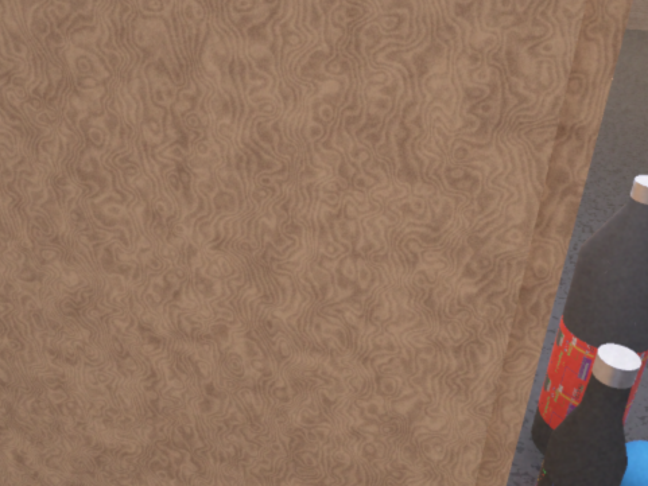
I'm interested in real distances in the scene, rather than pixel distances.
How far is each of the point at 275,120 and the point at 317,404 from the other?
139mm

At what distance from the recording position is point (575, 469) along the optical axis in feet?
1.577

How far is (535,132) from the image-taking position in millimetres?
223

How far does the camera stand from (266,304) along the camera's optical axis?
28.9cm

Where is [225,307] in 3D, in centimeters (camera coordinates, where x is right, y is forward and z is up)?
(-4.5, 29.5, -3.0)

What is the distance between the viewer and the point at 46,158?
0.933 ft

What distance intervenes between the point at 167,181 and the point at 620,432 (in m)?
0.391

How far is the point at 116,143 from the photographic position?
271mm

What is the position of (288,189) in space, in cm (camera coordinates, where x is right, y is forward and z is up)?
(-1.4, 25.9, 2.2)

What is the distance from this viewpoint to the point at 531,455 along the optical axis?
2.222 ft

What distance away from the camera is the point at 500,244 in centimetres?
24.5

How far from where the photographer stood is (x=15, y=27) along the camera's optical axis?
0.259m

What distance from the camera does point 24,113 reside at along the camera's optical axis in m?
0.277

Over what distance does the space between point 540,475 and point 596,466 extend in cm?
5.9

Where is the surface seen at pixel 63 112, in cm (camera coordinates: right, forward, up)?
(-10.9, 27.1, 5.5)
